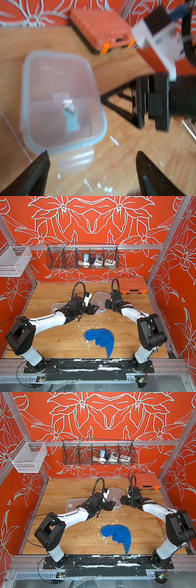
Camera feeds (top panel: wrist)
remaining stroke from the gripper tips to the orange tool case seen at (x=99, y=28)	0.397 m
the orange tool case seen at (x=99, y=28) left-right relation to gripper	right
